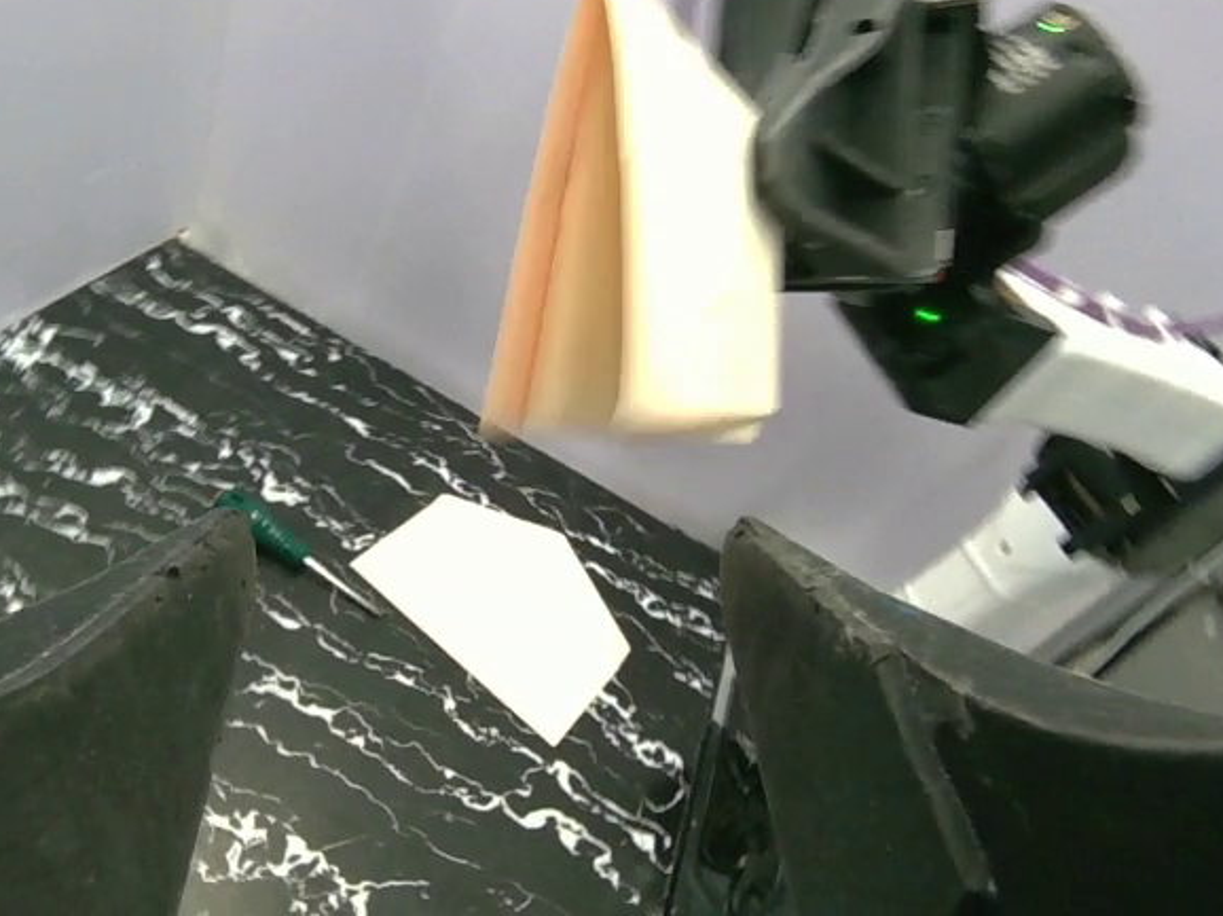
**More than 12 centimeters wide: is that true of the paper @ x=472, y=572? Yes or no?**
yes

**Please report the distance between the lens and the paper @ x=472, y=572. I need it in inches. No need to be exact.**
32 inches

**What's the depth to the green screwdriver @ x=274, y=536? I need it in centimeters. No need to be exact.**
73 centimeters

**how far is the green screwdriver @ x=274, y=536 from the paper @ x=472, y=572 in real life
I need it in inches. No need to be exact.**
7 inches

